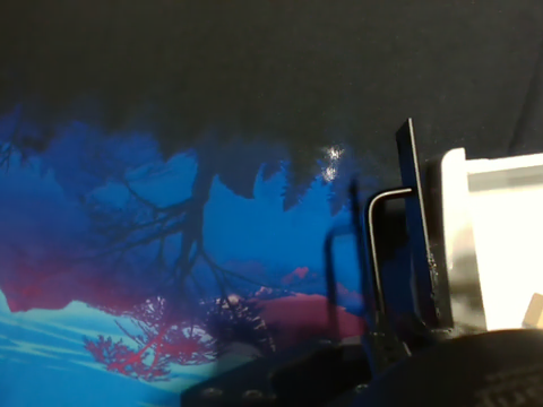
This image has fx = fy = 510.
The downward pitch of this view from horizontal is 88 deg.
